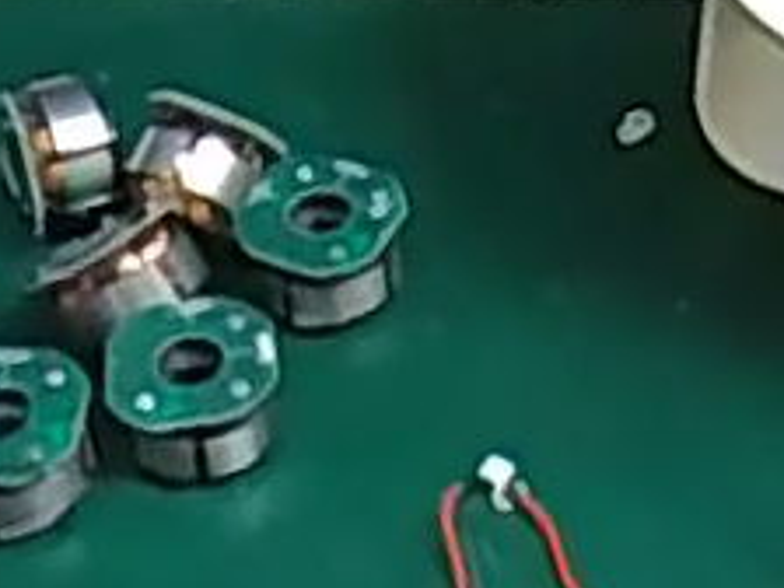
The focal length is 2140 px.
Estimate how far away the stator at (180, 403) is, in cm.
40.5
